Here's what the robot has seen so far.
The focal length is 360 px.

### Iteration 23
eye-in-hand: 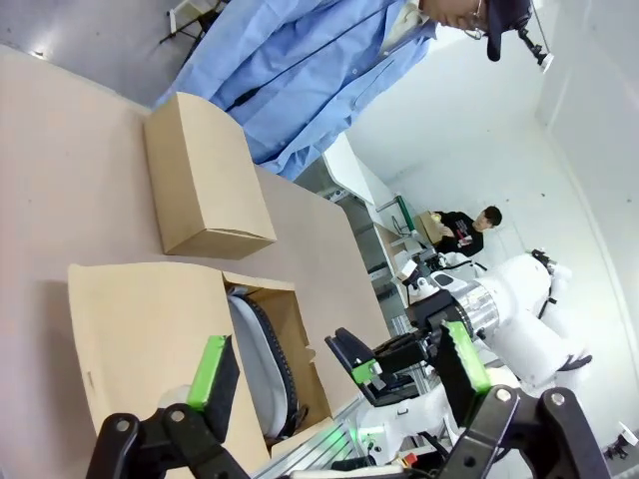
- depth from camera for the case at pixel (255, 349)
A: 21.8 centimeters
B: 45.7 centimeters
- B
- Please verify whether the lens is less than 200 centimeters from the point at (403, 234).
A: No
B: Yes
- A

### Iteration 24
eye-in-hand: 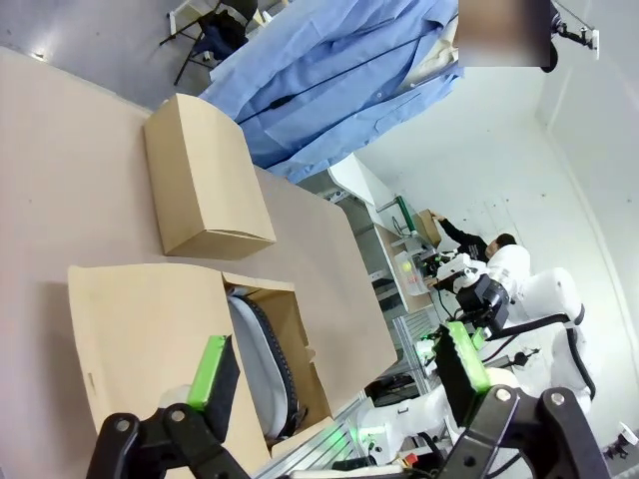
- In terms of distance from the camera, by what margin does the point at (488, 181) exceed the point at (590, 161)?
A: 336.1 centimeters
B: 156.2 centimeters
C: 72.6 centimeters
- C
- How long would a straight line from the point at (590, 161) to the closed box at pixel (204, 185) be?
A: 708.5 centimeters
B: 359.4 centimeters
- B
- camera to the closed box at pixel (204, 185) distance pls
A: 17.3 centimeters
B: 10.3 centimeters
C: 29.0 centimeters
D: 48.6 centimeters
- D
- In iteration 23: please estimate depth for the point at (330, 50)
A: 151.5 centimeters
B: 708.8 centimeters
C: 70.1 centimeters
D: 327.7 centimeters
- C
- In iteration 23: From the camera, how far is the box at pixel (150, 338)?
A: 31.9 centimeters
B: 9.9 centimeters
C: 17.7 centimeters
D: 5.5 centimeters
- A
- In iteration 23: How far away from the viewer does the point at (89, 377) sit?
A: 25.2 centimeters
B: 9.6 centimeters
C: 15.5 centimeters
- A
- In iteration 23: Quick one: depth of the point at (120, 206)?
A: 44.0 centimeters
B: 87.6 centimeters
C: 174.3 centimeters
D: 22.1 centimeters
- A
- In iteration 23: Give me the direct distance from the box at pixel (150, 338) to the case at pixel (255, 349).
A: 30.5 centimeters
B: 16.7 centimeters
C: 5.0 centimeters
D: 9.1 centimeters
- B
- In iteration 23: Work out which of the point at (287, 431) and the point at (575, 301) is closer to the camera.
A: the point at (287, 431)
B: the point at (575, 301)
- A
